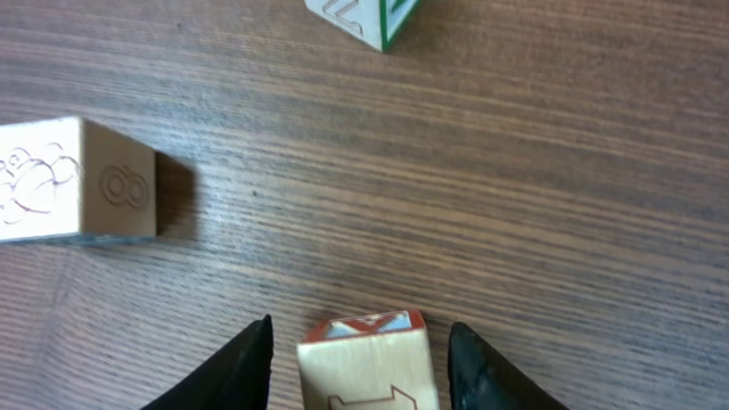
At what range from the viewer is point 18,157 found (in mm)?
94

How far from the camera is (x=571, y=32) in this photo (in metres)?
0.118

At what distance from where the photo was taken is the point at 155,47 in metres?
0.130

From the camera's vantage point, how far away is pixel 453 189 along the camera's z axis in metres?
0.114

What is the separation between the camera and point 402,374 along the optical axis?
8.0cm

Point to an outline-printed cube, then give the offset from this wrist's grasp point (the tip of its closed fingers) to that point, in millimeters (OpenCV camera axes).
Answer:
(74, 181), offset (-72, -41, -3)

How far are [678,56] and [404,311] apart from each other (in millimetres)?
115

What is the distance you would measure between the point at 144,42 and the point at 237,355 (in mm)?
118

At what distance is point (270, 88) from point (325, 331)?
80mm

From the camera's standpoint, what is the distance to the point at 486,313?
0.109 metres

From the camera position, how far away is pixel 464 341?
8.1cm

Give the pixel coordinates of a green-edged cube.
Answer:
[367, 14]

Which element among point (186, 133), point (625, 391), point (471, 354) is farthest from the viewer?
point (186, 133)

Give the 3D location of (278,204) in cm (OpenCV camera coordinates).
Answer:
(-2.6, 0.0, 11.8)

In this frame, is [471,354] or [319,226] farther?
[319,226]

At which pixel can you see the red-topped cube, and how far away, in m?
(365, 363), 0.080 m

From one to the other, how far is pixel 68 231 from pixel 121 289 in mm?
36

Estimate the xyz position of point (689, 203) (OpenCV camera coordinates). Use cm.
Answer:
(9.7, 0.0, 10.8)

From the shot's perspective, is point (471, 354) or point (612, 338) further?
point (612, 338)

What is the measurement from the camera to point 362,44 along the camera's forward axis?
123mm
